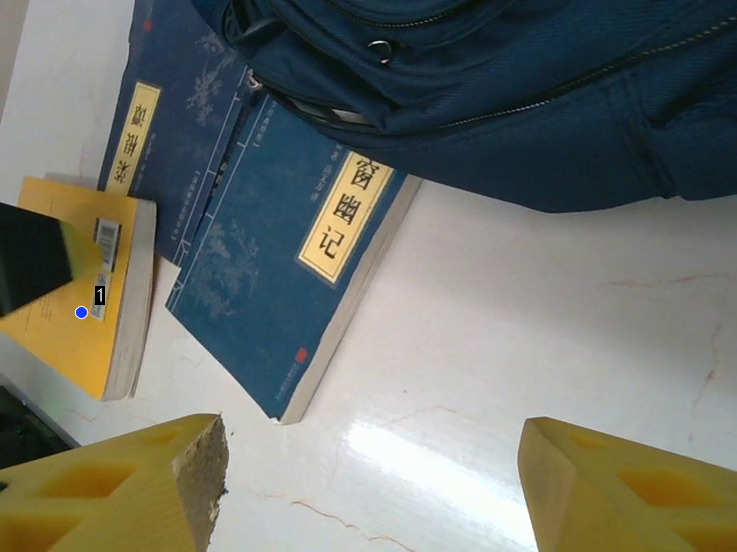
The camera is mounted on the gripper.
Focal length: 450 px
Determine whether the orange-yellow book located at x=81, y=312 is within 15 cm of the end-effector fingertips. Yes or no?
No
